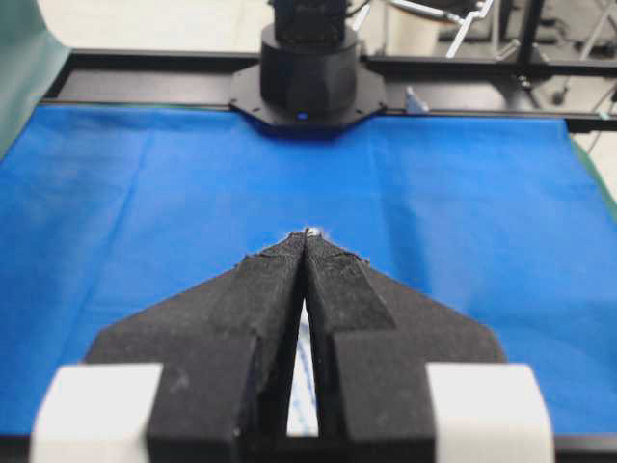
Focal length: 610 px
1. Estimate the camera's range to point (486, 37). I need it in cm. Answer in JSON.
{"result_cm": 269.2}
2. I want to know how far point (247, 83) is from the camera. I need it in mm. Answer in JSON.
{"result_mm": 856}
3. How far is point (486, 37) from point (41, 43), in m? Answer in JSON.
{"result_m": 2.240}
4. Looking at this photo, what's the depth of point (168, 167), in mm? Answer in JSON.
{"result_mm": 729}
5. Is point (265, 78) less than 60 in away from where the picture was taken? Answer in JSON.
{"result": true}
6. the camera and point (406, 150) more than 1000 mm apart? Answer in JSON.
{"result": false}
